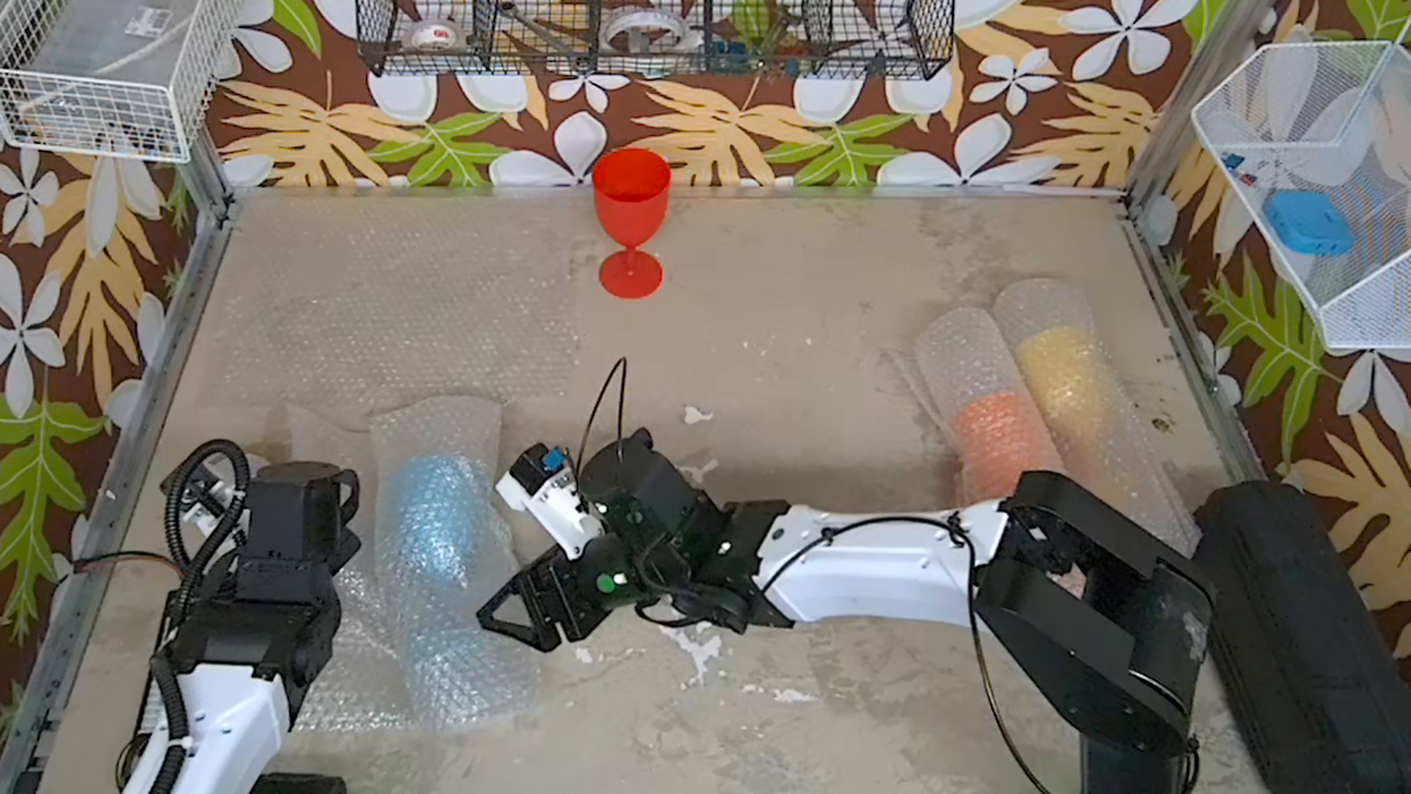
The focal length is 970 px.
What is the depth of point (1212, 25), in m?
1.075
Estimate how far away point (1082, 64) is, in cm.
112.4
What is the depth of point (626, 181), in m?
1.019
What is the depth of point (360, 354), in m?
1.071
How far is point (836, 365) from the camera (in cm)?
107.3
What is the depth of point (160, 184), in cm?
116.0
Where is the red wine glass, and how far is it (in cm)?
(631, 184), 101.5 cm
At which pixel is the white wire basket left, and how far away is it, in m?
(97, 27), 0.874 m
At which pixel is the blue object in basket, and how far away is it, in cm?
(1316, 223), 83.7 cm
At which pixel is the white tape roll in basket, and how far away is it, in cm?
(630, 31), 97.9 cm
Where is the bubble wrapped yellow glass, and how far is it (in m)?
(1096, 435), 0.917 m
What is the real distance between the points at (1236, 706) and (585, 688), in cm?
55.6
